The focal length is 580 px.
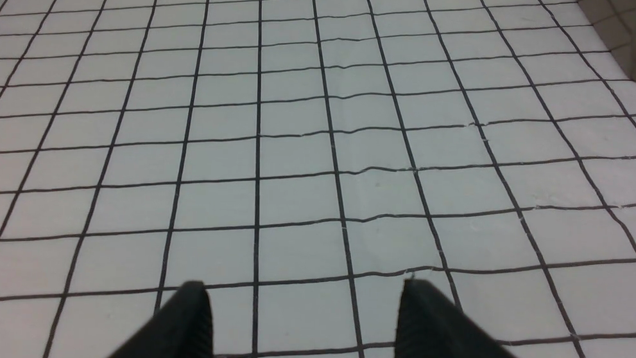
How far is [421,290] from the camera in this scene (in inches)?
4.37

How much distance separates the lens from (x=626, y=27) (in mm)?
398

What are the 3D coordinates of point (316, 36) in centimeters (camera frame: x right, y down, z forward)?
(-0.1, -11.5, 47.1)

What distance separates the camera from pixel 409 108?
397 millimetres

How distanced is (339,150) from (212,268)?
11.5 cm

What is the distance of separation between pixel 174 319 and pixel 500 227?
0.834ft

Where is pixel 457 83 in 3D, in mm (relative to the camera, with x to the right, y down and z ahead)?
(99, -68, 418)

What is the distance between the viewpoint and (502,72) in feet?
1.40

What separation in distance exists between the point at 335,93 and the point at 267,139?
2.64 inches

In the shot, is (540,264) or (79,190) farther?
(79,190)

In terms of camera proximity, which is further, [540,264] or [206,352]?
[540,264]

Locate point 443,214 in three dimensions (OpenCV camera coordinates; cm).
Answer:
(6.9, 2.0, 32.6)

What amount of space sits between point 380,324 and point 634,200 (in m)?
0.17

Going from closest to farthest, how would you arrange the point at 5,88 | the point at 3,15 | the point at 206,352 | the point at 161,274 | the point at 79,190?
the point at 206,352
the point at 161,274
the point at 79,190
the point at 5,88
the point at 3,15

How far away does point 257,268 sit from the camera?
11.87 inches

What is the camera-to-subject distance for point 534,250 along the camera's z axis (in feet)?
1.01

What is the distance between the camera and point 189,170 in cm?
35.7

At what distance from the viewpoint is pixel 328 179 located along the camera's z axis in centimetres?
34.9

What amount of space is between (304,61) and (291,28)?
0.05 m

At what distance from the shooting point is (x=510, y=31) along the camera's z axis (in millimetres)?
469

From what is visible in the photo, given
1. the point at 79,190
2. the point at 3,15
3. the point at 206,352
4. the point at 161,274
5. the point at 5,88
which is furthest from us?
the point at 3,15

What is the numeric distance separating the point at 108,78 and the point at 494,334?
0.32 metres

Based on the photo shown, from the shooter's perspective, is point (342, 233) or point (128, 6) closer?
point (342, 233)
